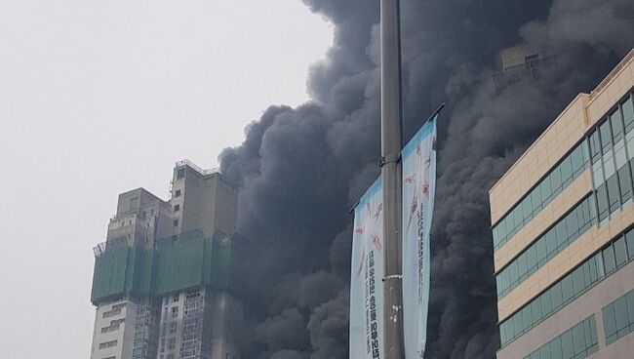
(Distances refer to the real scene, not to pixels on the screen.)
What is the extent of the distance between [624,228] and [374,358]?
62.8 ft

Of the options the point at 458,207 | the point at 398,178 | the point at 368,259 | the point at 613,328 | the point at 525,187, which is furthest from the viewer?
the point at 458,207

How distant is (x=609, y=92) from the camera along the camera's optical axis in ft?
116

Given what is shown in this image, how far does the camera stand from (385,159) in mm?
13977

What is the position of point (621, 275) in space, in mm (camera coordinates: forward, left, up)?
(32875, -10431, -3288)

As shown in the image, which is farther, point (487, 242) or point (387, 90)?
point (487, 242)

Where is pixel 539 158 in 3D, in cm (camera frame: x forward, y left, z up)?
(4022, -933, 88)

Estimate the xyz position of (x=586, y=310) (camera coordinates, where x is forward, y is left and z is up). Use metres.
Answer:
(34.84, -9.78, -4.76)

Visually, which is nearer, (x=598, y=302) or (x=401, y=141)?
(x=401, y=141)

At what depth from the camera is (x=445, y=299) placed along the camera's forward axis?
252 feet

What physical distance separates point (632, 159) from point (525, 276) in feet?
29.1

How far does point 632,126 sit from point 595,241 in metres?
4.49

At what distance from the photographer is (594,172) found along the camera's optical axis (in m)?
35.8

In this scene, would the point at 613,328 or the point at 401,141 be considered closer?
the point at 401,141

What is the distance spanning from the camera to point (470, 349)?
70.1 metres

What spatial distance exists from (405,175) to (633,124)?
20.2 m

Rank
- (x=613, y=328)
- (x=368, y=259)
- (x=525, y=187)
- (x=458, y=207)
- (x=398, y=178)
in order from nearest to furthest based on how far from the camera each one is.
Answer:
(x=398, y=178) → (x=368, y=259) → (x=613, y=328) → (x=525, y=187) → (x=458, y=207)

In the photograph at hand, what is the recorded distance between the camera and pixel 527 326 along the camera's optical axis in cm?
3944

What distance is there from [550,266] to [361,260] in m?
22.3

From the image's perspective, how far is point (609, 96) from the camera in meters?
35.3

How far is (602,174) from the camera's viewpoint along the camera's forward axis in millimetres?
35219

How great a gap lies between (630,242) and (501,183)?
11.1 metres

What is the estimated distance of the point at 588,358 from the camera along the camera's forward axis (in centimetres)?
3428
